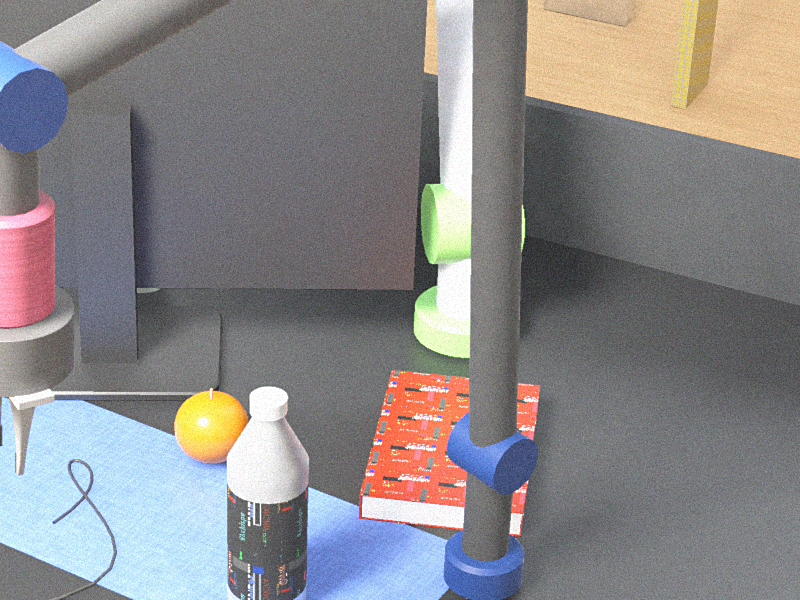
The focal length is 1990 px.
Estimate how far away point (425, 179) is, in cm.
229.4
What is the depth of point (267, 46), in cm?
184.5
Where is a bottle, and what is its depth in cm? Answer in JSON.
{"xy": [267, 505], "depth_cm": 159.9}
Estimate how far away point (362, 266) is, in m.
1.968
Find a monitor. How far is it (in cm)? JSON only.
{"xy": [229, 176], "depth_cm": 191.0}
